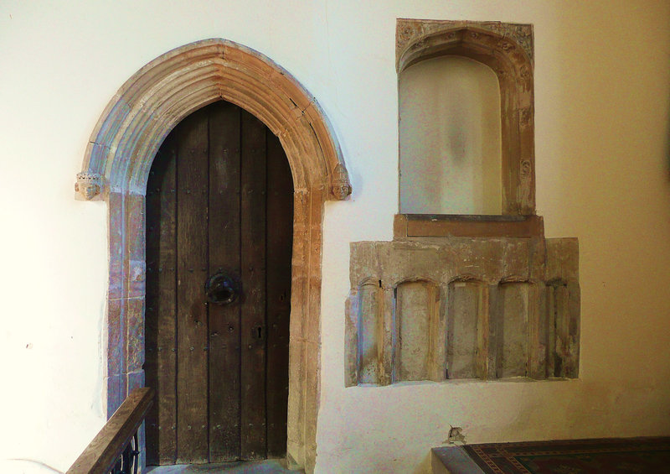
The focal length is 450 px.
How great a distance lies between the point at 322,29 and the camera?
2508mm

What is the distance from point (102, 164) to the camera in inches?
92.9

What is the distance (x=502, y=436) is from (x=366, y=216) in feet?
4.78

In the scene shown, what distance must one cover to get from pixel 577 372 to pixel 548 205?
0.97m

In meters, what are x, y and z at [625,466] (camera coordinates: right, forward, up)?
(1.47, 2.29, -1.16)

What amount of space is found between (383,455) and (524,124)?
6.72 ft

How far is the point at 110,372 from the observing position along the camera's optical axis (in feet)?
7.83

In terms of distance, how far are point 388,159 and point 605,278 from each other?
144 cm

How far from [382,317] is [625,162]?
1.68m

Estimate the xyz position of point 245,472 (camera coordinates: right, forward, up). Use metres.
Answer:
(-0.51, 2.58, -1.34)

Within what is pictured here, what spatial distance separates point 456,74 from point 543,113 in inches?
23.7

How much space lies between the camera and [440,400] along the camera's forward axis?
2527 mm

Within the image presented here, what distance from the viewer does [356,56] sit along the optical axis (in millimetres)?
2523

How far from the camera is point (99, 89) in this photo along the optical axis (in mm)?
2402

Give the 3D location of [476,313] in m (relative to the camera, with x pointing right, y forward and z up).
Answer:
(0.82, 2.63, -0.44)

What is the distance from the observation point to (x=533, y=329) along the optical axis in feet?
8.63

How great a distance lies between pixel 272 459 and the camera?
8.95 ft

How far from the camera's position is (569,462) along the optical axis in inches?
91.7
